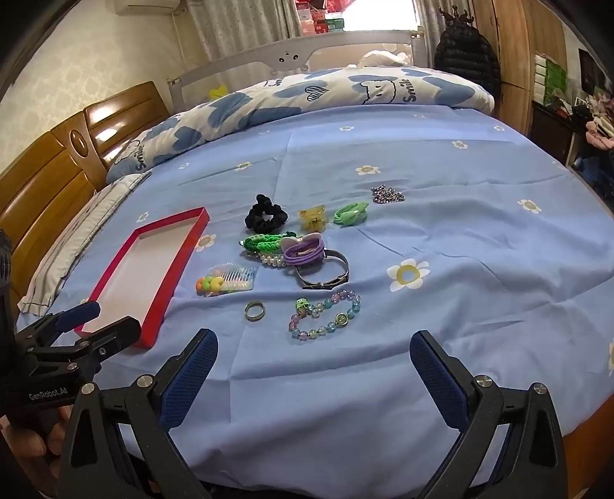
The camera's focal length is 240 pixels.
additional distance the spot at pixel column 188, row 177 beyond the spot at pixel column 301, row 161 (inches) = 4.4
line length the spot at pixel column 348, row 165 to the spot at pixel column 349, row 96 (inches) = 22.1
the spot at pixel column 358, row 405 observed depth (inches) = 6.2
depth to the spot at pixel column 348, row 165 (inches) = 18.3
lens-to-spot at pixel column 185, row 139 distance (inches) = 32.9
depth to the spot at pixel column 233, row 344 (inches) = 8.7
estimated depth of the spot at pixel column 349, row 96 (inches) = 30.4
